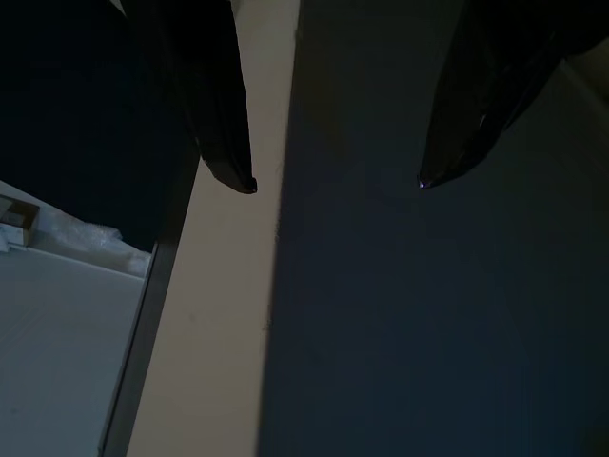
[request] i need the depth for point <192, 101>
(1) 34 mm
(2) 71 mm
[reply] (2)
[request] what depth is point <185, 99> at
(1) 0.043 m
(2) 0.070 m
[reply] (2)
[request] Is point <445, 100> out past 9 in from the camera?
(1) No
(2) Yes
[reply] (1)
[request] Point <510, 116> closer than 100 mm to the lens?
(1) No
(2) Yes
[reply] (2)
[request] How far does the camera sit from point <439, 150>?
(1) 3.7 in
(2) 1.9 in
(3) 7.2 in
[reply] (1)
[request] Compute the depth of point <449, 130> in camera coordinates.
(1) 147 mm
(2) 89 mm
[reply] (2)
